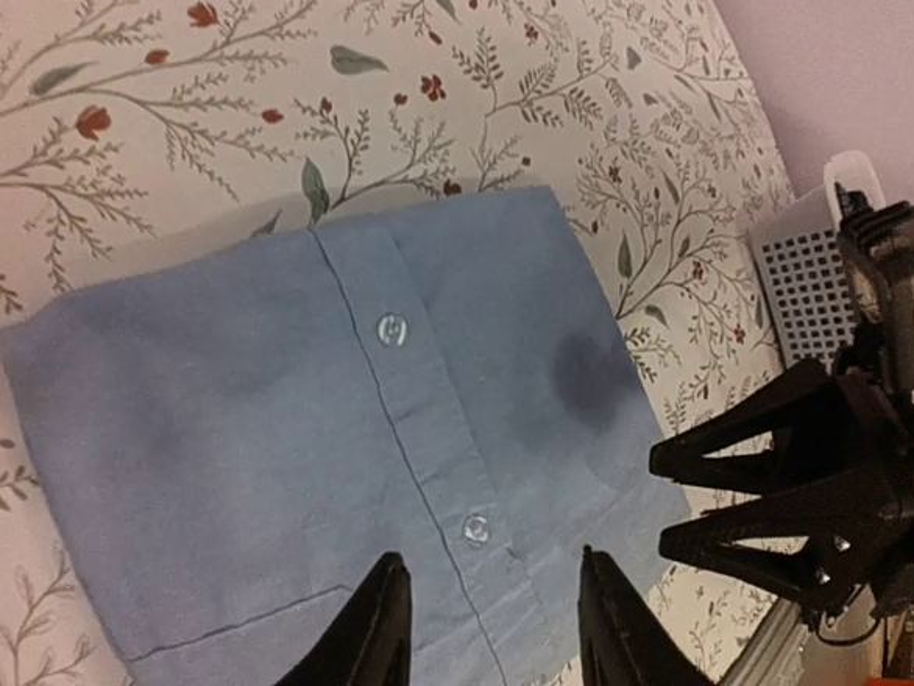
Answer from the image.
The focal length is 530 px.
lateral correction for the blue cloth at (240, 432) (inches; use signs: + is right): -3.3
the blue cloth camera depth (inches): 6.3
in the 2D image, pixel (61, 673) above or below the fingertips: below
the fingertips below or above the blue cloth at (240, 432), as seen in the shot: below
